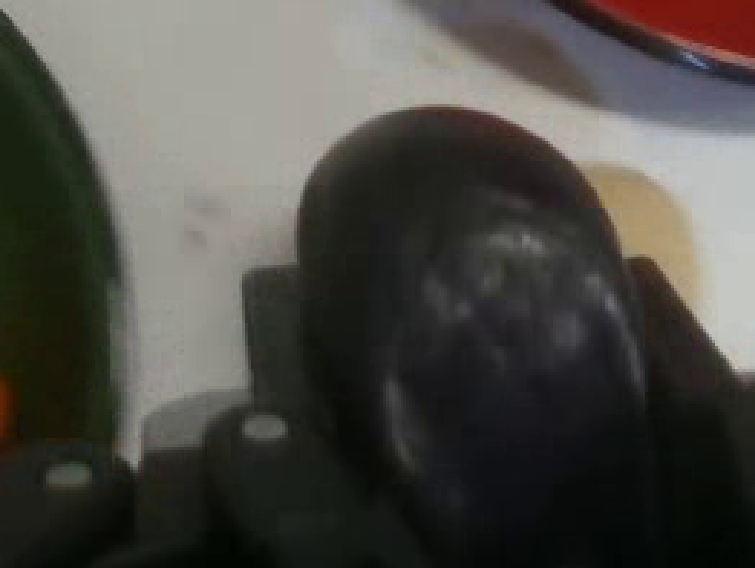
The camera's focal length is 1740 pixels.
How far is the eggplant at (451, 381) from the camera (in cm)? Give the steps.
Real size ≈ 2.8 cm
Edge pixels: (319, 400), (647, 354)
Size in the image = sqrt((647 - 319)^2 + (400 - 354)^2) = 331 px
Distance = focal length * real size / size in the image = 1740 * 2.8 / 331 = 14.7 cm
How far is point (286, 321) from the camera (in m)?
0.165
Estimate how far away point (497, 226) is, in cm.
15.5
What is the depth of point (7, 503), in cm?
13.2
